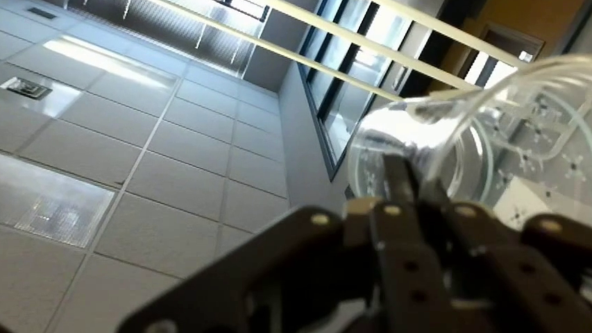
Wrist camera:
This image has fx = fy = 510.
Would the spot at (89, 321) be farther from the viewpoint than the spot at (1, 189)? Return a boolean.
false
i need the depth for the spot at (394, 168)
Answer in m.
0.16 m
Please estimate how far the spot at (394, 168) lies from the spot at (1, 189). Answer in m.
2.98 m
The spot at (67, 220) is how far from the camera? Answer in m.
2.70 m
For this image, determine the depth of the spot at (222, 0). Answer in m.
5.93 m
